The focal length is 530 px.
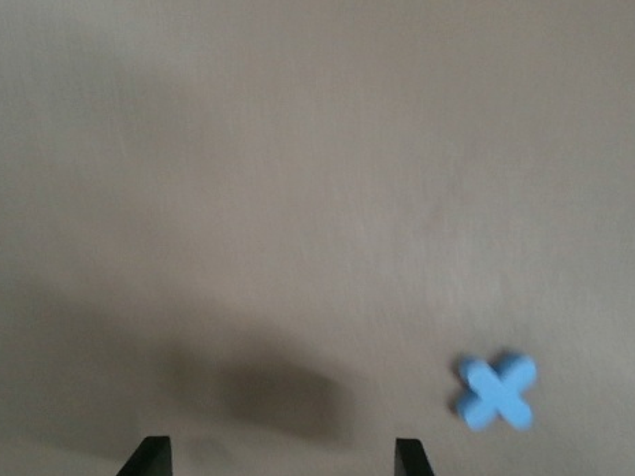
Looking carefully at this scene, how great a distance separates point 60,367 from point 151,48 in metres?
0.096

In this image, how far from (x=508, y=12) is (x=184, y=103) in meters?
0.102

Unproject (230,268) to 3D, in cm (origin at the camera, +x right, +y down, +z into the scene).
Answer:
(-2.6, 0.9, 16.1)

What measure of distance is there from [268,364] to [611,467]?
135mm

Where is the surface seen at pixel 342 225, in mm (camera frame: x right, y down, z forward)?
(8, -4, 166)

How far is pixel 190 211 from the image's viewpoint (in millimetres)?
157

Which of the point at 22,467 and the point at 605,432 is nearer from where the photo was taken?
the point at 22,467

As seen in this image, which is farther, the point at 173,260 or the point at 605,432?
the point at 605,432

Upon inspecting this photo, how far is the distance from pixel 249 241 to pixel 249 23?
62 mm

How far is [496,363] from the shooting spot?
179 millimetres

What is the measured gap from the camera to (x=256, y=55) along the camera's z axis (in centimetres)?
15.6

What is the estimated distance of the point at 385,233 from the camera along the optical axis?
0.168 m

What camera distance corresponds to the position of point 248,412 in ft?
0.546

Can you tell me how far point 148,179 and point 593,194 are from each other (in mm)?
143

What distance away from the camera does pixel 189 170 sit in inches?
6.16

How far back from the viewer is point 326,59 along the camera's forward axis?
0.524 ft

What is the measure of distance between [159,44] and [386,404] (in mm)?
130

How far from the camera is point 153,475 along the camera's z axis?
0.445 ft

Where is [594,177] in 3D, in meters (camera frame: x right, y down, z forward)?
(0.092, -0.020, 0.178)

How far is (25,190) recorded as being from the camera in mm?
149
